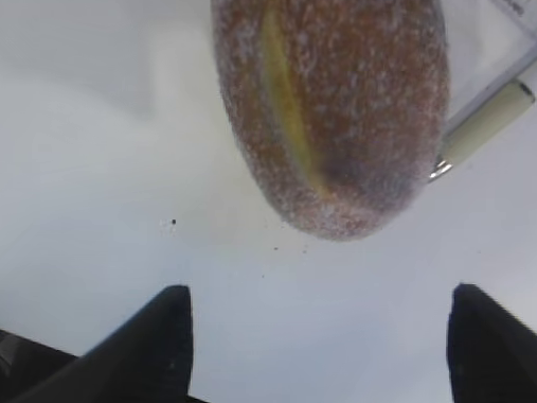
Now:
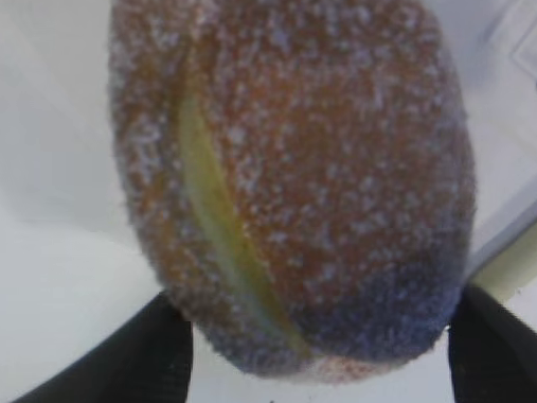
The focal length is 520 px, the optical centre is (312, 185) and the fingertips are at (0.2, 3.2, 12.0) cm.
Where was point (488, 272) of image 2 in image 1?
[448, 144]
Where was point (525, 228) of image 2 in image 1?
[475, 108]
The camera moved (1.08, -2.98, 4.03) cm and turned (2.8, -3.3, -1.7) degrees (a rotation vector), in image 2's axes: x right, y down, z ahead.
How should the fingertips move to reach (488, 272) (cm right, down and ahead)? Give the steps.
In image 1: (448, 144)
Lens distortion: small
Corrected for the turn = (448, 144) rotated by (-2.8, 3.3, 1.7) degrees = (481, 174)
Disparity in y = 174 - 272 = -98 px
Pixels from centre = 174 - 185 = -11 px
Depth = (focal length × move down - pixels from centre × move ahead) / disparity = (520 × (-2.98) - (-11) × 4.03) / (-98) = (-1549.6 - (-44.33)) / (-98) = -1505.27 / (-98) = 15.4 cm
Right of the camera = (x - centre x) × depth / focal length = (488 - 312) × 15.4 / 520 = 5.2 cm
Down from the camera = (y - centre y) × depth / focal length = (272 - 185) × 15.4 / 520 = 2.6 cm
From the fingertips = (right, down, depth) - fingertips = (5.2, 2.6, 15.4) - (0.2, 3.2, 12.0) = (5.0, -0.6, 3.4) cm
Between the fingers? no
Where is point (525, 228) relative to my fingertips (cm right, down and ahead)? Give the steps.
In image 1: (475, 108)
Lens distortion: small
Corrected for the turn = (475, 108) rotated by (-2.8, 3.3, 1.7) degrees = (509, 138)
Disparity in y = 138 - 228 = -90 px
Pixels from centre = 138 - 185 = -47 px
Depth = (focal length × move down - pixels from centre × move ahead) / disparity = (520 × (-2.98) - (-47) × 4.03) / (-90) = (-1549.6 - (-189.41)) / (-90) = -1360.19 / (-90) = 15.1 cm
Right of the camera = (x - centre x) × depth / focal length = (525 - 312) × 15.1 / 520 = 6.2 cm
Down from the camera = (y - centre y) × depth / focal length = (228 - 185) × 15.1 / 520 = 1.2 cm
From the fingertips = (right, down, depth) - fingertips = (6.2, 1.2, 15.1) - (0.2, 3.2, 12.0) = (6.0, -2.0, 3.1) cm
Between the fingers? no
